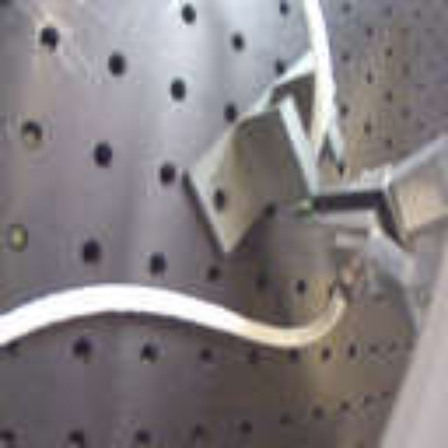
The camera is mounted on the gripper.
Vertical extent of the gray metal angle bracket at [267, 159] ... 1.1 inches
